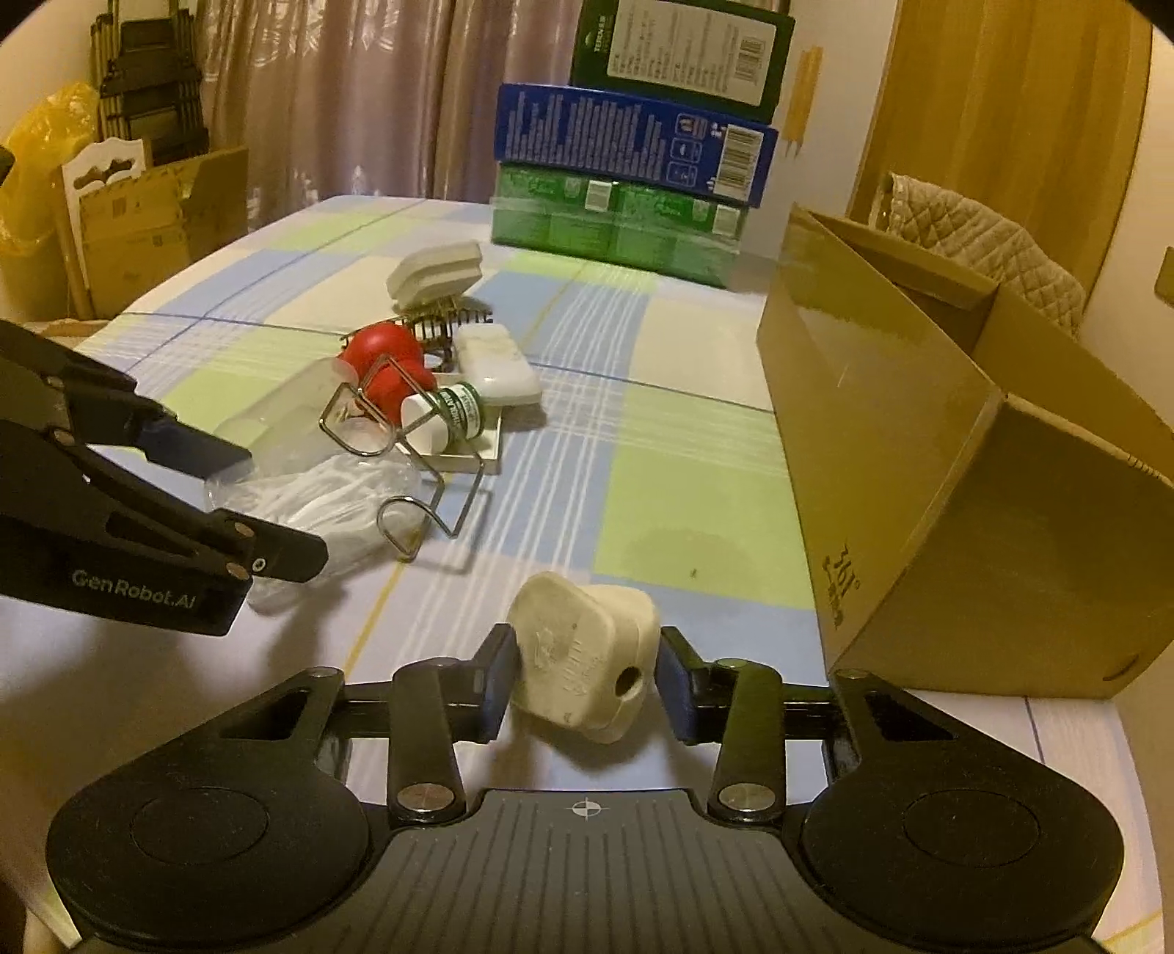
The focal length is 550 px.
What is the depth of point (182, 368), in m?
0.307
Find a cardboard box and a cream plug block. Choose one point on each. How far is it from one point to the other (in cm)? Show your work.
Cardboard box: pixel (984, 498), depth: about 13.2 cm
Cream plug block: pixel (588, 643), depth: about 12.0 cm
Difference across the image: about 12.2 cm
Depth difference = 13.2 - 12.0 = 1.2 cm
Total distance = sqrt(difference across the image^2 + depth difference^2) = sqrt(12.2^2 + 1.2^2) = 12.3 cm
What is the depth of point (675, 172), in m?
0.466
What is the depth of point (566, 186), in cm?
49.5
